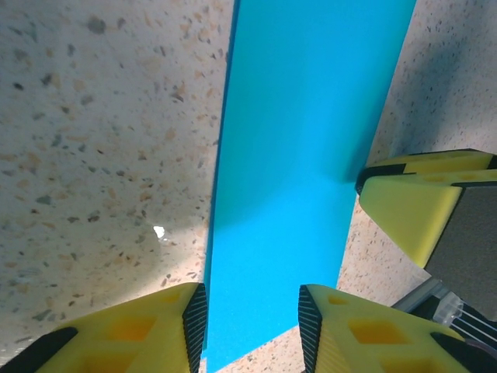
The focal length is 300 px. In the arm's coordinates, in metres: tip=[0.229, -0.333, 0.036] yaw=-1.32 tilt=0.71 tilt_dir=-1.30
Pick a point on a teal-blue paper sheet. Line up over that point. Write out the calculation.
Teal-blue paper sheet: at (313, 61)
Spot straight below the gripper: (206, 255)
Gap right in the picture: about 0.049 m
Gap up in the picture: about 0.064 m
Picture right, in the arm's axes = (cos(yaw), sin(yaw)) = (cos(-1.32), sin(-1.32)) = (0.248, -0.969)
Picture up, in the arm's axes = (-sin(yaw), cos(yaw)) = (0.969, 0.248)
Move = gap right * picture right + gap up * picture up = 0.049 * (0.248, -0.969) + 0.064 * (0.969, 0.248) = (0.074, -0.032) m
New position = tip + move = (0.229, -0.333) + (0.074, -0.032) = (0.303, -0.365) m
Distance to move = sqrt(0.074^2 + (-0.032)^2) = 0.081 m
Lined up to begin with (within 0.02 m)? 0.081 >= 0.02, so no
